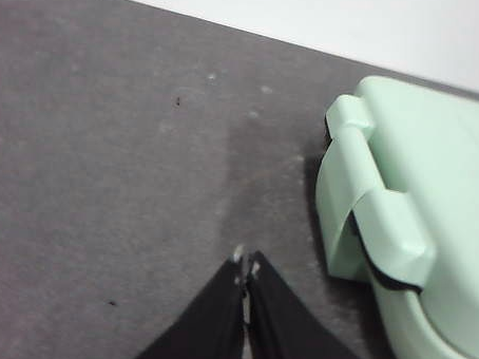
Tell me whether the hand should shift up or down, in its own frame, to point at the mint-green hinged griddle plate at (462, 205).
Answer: Down
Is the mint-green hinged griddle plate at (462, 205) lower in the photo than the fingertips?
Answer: No
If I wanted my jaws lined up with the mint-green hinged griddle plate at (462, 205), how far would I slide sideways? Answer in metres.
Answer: Right by 0.112 metres
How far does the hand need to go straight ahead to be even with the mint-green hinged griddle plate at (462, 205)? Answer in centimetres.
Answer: ~12.2 centimetres
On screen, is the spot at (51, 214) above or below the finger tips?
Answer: Above
